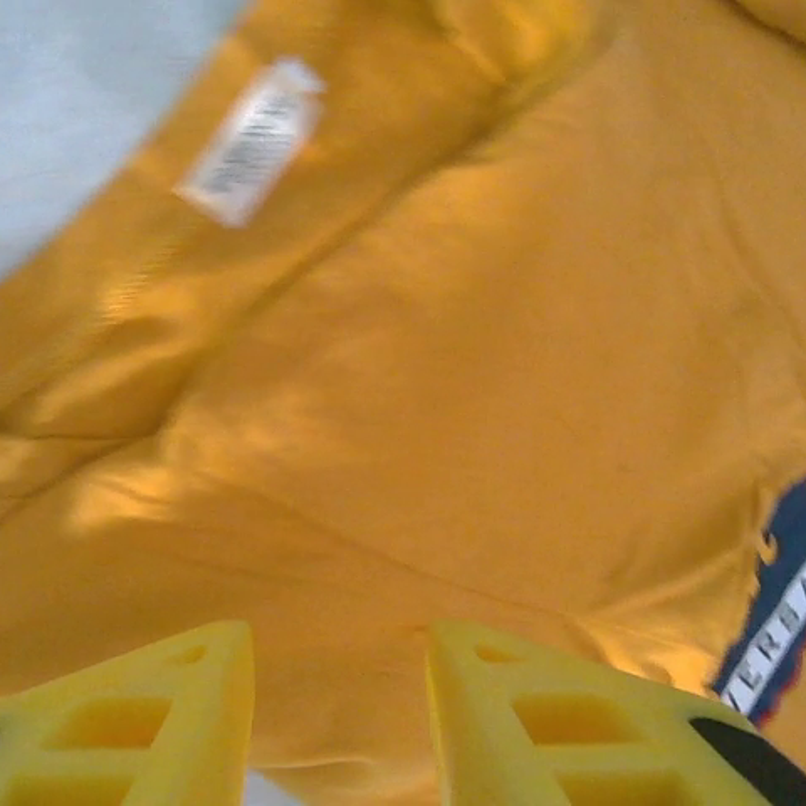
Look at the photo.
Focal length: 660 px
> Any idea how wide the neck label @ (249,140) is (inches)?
0.7 inches wide.
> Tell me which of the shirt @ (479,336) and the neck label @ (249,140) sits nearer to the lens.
That's the neck label.
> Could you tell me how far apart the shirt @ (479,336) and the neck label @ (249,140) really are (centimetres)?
Around 8.6 centimetres, point to point.
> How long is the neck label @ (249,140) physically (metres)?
I make the neck label @ (249,140) about 0.048 metres.
